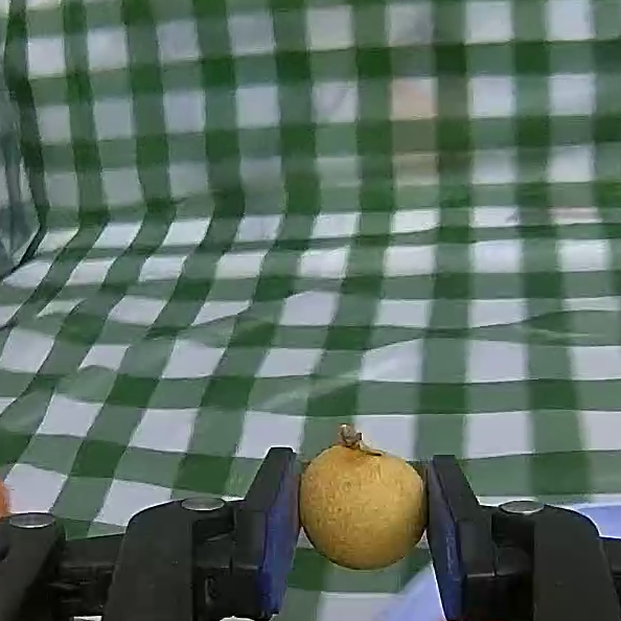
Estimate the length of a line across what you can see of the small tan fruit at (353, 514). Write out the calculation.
Real span ≈ 2.1 cm
Opposite edges: (324, 556), (396, 456)
Span in pixels = √((396 − 324)² + (556 − 456)²) = 123 px
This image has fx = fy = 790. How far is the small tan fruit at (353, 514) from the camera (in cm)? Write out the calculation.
Depth = focal length × real span / span in pixels = 790 × 2.1 / 123 = 13.5 cm
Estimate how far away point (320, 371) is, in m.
0.459
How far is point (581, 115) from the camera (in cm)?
58.2
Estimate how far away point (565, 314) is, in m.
0.483
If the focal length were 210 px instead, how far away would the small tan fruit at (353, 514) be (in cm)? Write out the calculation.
Depth = focal length × real span / span in pixels = 210 × 2.1 / 123 = 3.6 cm
